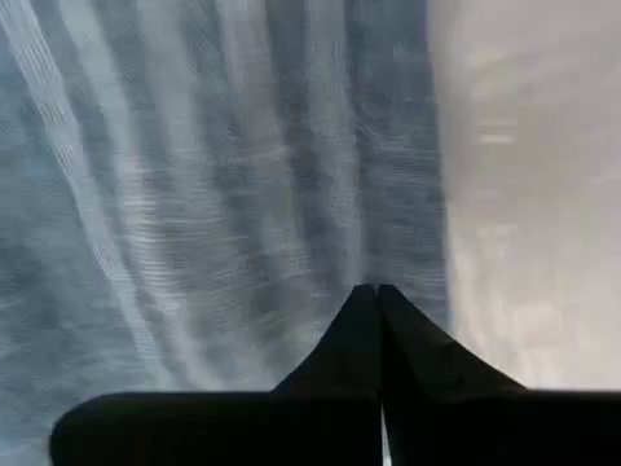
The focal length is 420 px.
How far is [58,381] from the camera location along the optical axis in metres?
0.13

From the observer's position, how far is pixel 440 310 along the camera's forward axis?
0.12 metres

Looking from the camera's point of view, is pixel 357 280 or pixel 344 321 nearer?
pixel 344 321

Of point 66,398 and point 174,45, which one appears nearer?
point 174,45

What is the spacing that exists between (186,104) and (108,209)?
0.04 m

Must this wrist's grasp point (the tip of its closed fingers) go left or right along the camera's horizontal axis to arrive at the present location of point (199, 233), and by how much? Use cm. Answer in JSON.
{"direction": "left", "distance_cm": 4.6}

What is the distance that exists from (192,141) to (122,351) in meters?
0.07

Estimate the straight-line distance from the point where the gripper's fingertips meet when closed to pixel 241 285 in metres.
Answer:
0.04

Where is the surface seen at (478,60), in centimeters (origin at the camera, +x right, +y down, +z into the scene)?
(3.9, -4.0, 9.4)

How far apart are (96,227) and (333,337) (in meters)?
0.07

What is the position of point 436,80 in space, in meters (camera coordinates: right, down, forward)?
(0.030, -0.036, 0.097)

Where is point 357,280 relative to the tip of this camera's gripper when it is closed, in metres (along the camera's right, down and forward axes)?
(-0.003, -0.006, 0.010)

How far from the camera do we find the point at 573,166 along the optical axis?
0.10 m

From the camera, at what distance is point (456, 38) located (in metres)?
0.09

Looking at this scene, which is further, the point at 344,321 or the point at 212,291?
the point at 212,291

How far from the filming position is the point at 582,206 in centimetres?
10.8

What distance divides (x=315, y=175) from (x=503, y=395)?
71 mm

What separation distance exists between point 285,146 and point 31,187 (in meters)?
0.06

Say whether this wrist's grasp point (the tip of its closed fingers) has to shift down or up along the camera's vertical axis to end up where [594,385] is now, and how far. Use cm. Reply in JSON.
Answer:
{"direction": "down", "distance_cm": 3.2}

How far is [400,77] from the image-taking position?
0.317 ft

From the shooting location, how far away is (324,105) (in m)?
0.10

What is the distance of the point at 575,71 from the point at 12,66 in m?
0.13

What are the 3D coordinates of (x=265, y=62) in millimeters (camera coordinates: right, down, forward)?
(-10, -39, 96)

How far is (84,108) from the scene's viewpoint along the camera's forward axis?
10.0cm

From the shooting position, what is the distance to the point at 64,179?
107 mm
